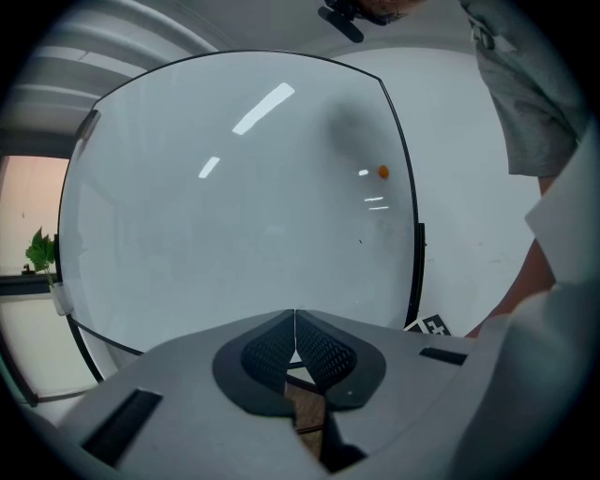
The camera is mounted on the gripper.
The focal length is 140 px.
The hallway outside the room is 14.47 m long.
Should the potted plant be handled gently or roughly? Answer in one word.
Gently
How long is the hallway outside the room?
14.47 m
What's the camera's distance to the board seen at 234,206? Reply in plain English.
23.0 centimetres from the camera.
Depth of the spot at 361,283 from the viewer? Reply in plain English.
Approximately 28.4 centimetres.
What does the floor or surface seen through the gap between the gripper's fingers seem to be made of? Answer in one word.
Wood
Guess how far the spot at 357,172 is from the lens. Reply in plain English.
27.8 centimetres from the camera.
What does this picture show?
A fisheye view from a gripper facing a large glossy white board with a dark frame, with a plant on the left and part of a person on the right.
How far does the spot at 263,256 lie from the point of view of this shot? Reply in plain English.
I'd say 24.2 centimetres.
